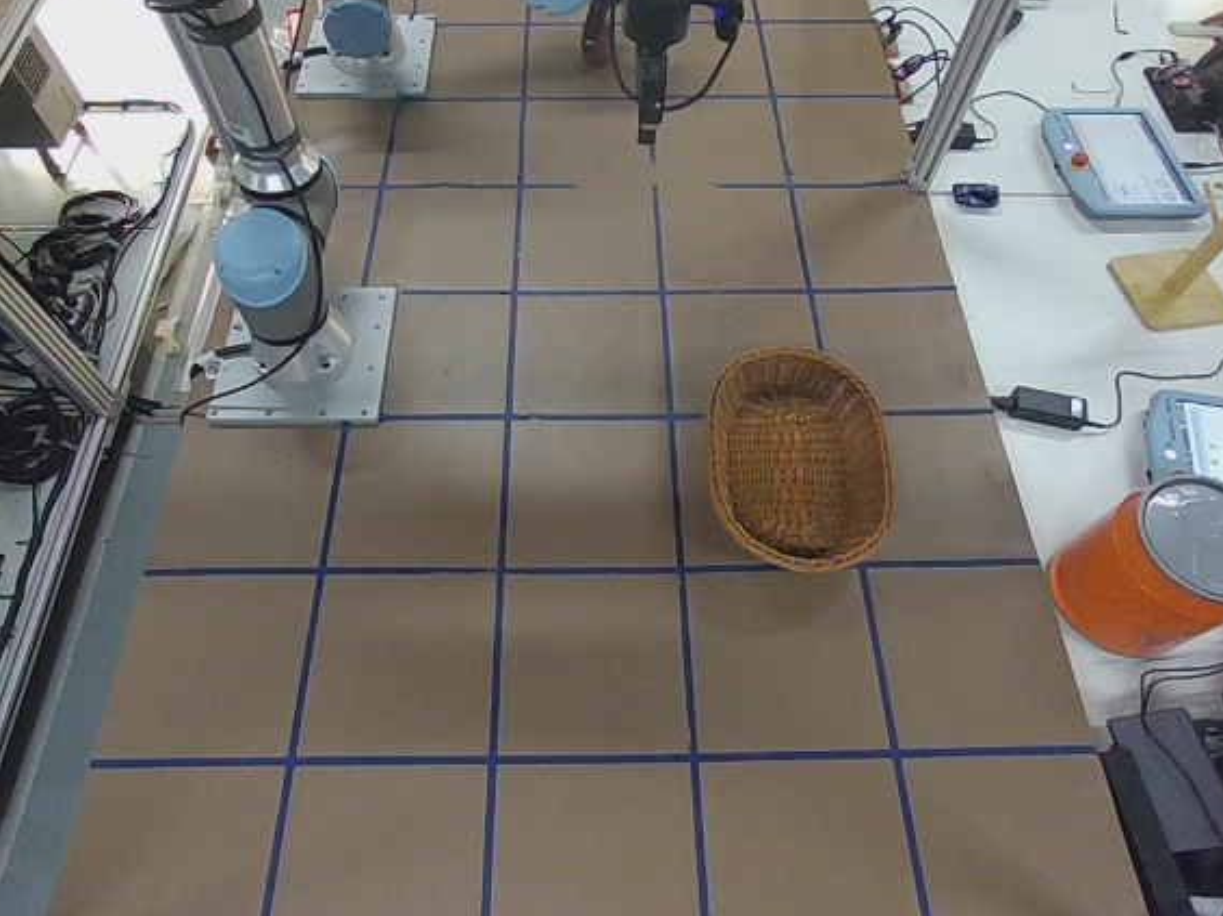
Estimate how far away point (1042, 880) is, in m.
0.88
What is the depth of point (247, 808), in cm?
92.2
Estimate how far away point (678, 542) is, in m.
1.08
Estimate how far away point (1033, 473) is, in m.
1.22
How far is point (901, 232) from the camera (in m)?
1.36
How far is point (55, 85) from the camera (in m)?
2.25
